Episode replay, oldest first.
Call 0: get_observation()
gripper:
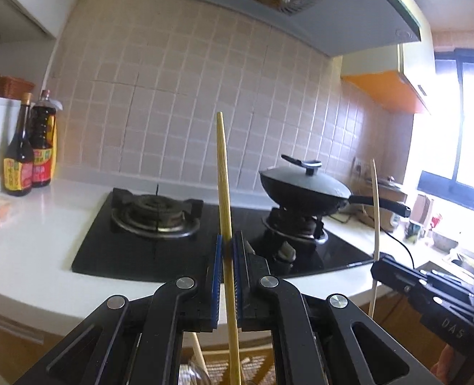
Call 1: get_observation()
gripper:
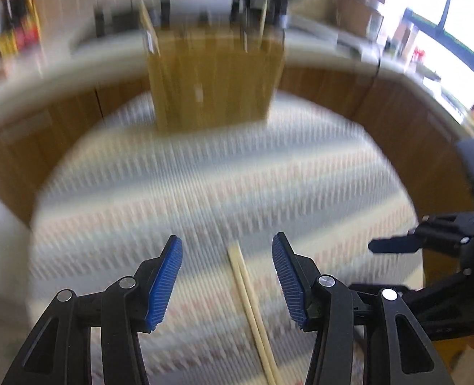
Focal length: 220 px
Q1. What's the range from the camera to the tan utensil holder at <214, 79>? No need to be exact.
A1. Maybe 0.26m.

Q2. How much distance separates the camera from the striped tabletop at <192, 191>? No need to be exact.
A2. 0.28m from the camera.

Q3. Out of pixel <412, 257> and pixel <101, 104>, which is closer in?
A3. Looks like pixel <412, 257>.

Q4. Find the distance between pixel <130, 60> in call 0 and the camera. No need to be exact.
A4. Looks like 0.60m.

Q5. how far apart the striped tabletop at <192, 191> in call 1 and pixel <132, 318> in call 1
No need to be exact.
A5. It comes to 0.22m.

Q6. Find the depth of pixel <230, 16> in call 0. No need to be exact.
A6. Around 0.67m.

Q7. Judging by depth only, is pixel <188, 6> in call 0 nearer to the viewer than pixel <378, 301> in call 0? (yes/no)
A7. No.

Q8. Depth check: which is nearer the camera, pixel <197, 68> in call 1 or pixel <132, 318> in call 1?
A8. Pretty sure it's pixel <132, 318> in call 1.

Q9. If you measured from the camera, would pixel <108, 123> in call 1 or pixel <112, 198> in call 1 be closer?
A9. Going with pixel <112, 198> in call 1.

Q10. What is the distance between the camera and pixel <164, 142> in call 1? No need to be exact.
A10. Around 0.32m.

